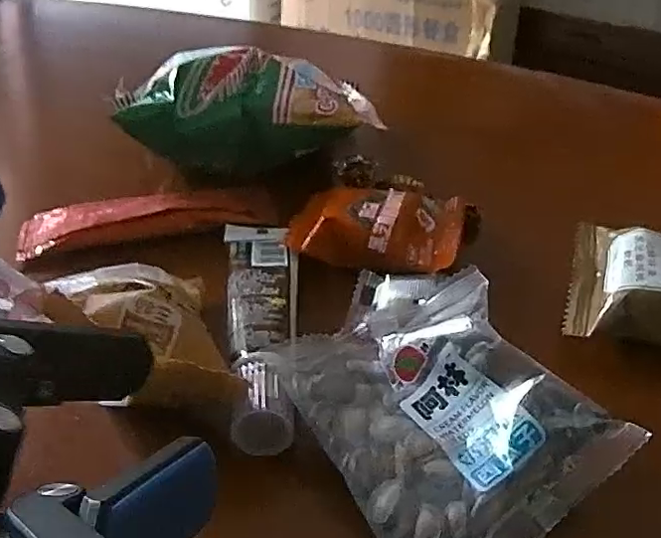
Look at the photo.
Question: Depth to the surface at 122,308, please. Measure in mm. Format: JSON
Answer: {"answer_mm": 225}

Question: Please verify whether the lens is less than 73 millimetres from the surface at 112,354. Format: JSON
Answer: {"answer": false}

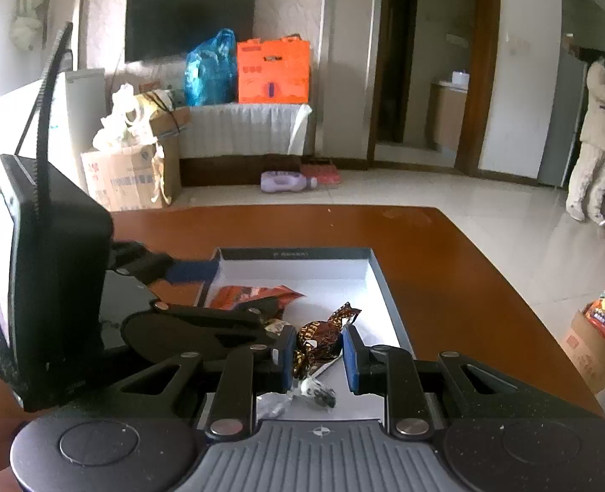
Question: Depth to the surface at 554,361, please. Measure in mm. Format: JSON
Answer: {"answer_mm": 255}

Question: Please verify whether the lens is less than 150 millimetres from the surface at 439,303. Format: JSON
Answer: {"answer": false}

